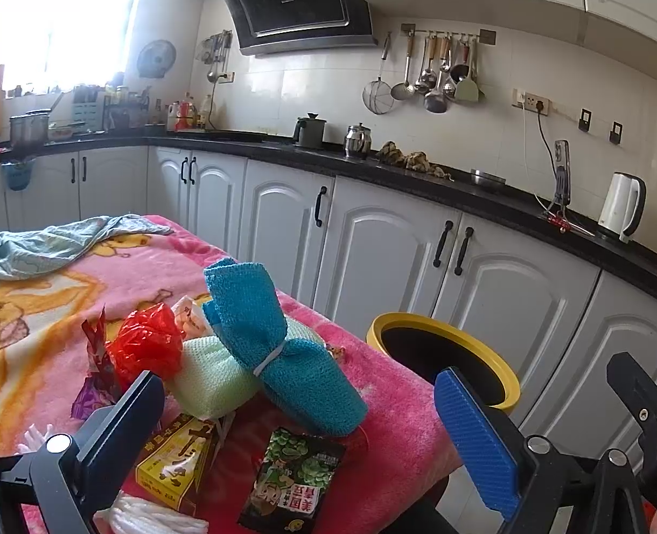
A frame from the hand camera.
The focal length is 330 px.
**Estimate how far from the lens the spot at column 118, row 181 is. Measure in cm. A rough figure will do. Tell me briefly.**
From the lens, the spot at column 118, row 181 is about 149 centimetres away.

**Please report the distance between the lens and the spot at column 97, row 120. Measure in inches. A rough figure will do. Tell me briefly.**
The spot at column 97, row 120 has a depth from the camera of 64 inches.

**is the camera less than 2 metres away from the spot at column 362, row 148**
yes

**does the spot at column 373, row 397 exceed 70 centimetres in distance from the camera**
no

